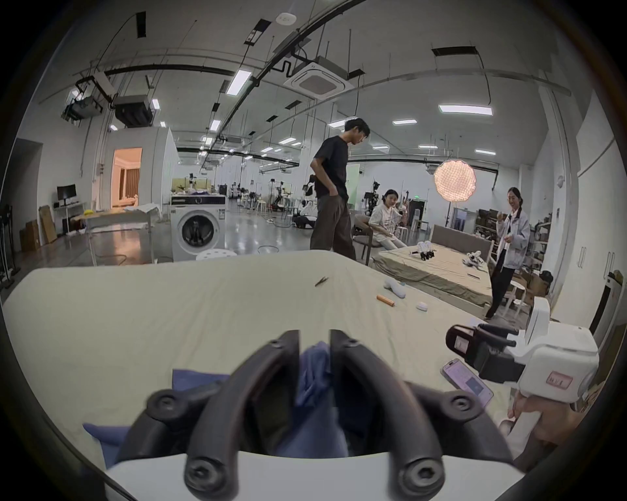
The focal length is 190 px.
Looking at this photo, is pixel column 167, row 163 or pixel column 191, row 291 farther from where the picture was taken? pixel column 167, row 163
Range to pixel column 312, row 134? 641 centimetres
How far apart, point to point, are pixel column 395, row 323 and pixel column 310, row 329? 27 centimetres
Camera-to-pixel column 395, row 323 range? 51 centimetres
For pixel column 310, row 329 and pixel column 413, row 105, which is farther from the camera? pixel column 413, row 105
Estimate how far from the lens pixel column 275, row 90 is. 532 centimetres
